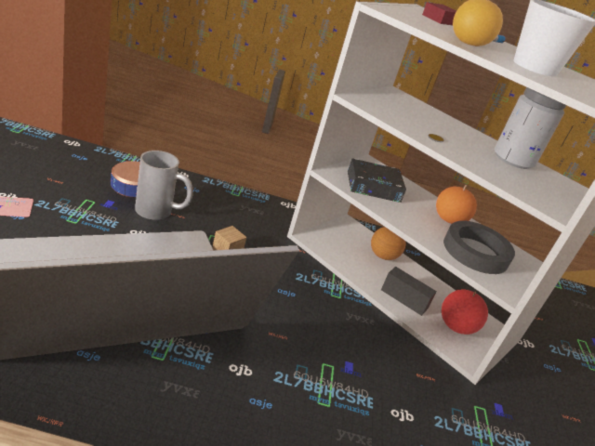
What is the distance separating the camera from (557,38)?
69.7 cm

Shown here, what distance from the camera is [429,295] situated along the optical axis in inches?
36.59

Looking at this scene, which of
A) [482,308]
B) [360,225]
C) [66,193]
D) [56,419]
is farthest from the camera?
[360,225]

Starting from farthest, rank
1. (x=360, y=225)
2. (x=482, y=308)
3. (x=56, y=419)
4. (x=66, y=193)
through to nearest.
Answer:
(x=360, y=225) → (x=66, y=193) → (x=482, y=308) → (x=56, y=419)

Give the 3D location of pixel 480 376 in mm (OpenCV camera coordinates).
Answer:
(278, 234, 843)

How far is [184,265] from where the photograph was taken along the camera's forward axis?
0.617 m

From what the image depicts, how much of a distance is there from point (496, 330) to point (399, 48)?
1.699ft

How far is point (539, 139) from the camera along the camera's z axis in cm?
79.9

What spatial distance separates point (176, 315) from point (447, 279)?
0.571 meters

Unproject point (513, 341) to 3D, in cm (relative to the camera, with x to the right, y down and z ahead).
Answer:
(35.4, 19.4, 90.8)

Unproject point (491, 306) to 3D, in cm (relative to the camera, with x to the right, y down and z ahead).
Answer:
(36.2, 15.5, 103.7)

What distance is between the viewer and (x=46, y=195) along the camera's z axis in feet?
3.207

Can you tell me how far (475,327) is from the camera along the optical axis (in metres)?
0.897

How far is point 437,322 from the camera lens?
941mm

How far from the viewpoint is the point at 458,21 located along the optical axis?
29.36 inches

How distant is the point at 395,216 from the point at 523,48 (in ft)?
1.034

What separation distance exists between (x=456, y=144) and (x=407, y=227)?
150 mm

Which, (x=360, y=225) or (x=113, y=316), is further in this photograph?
(x=360, y=225)

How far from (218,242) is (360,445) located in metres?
0.412

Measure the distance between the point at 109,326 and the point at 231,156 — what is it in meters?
2.310

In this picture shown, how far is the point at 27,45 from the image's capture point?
2000 mm

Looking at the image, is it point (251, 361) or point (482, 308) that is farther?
point (482, 308)
